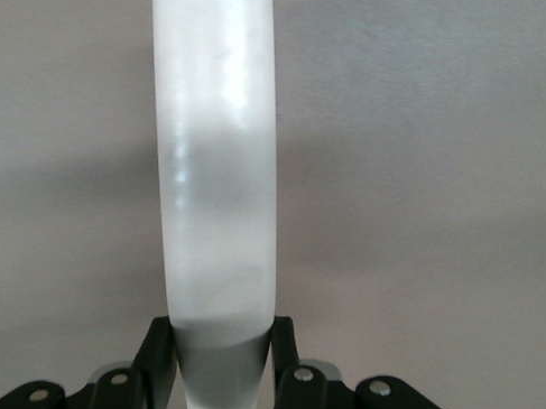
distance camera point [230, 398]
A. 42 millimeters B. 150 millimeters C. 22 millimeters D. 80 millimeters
B
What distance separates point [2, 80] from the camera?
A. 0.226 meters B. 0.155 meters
A
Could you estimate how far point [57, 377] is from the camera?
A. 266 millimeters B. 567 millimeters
A
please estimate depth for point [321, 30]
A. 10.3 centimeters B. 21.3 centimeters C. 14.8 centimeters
B
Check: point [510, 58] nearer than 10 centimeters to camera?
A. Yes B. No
B
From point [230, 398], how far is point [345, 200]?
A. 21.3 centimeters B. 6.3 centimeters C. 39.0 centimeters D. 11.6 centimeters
D
